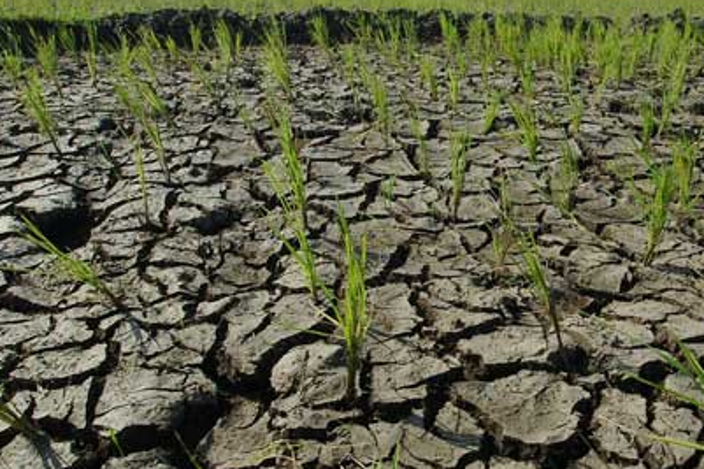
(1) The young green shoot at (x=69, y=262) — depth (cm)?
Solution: 131.3 cm
